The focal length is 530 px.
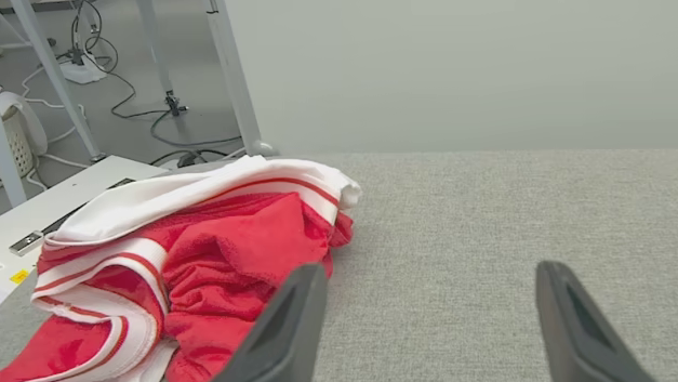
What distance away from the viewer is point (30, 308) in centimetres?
35.1

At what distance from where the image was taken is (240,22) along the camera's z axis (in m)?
0.66

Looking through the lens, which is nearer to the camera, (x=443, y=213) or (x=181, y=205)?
(x=181, y=205)

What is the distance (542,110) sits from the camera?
1.975 ft

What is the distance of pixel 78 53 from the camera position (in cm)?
179.2

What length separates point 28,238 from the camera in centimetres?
74.5

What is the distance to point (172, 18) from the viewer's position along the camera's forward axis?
7.376 ft

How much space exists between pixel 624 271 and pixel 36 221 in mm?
760

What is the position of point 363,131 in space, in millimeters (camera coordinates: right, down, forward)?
(34, -75, 685)

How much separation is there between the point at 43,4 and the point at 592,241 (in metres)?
2.68

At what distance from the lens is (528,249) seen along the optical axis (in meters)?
0.30

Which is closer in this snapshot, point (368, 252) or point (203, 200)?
point (203, 200)

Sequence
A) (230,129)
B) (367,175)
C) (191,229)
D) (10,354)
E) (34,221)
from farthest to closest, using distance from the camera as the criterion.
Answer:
(230,129)
(34,221)
(367,175)
(10,354)
(191,229)

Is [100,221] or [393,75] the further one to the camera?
[393,75]

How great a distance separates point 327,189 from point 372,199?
93mm

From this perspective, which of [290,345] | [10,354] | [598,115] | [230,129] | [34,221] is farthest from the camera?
[230,129]

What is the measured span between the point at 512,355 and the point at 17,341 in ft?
0.92

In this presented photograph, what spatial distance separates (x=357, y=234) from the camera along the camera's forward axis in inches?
13.42

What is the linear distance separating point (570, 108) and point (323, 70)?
0.962 feet

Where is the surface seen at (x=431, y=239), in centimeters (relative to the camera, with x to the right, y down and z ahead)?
(5.8, 3.0, 32.4)

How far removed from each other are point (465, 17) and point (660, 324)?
42.0 centimetres

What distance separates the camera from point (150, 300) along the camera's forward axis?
27.4 centimetres

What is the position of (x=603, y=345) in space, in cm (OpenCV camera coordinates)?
(4.2, 2.5, 7.8)
